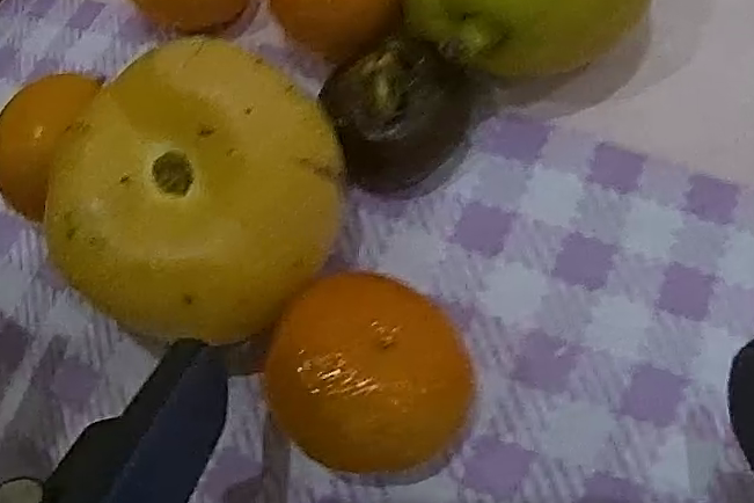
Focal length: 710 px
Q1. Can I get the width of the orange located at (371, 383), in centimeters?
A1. roughly 4.0 cm

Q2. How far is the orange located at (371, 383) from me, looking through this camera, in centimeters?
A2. roughly 12.4 cm

